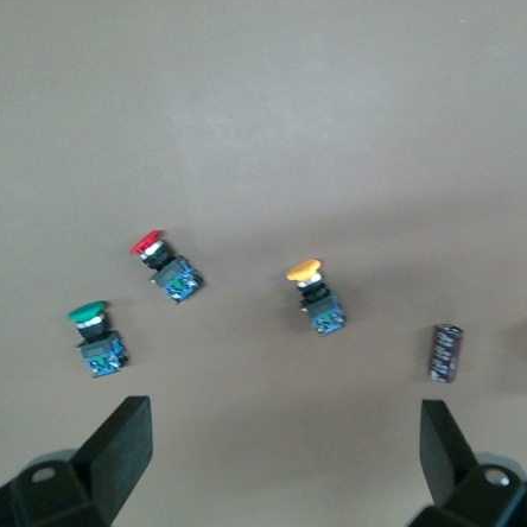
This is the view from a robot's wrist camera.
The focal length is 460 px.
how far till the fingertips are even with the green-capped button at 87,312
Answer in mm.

Roughly 337mm.

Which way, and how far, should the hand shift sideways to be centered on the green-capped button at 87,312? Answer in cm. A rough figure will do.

Left 24cm.

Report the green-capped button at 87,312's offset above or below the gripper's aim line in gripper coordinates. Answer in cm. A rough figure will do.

Down 6cm.

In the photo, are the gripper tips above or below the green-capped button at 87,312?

Below.

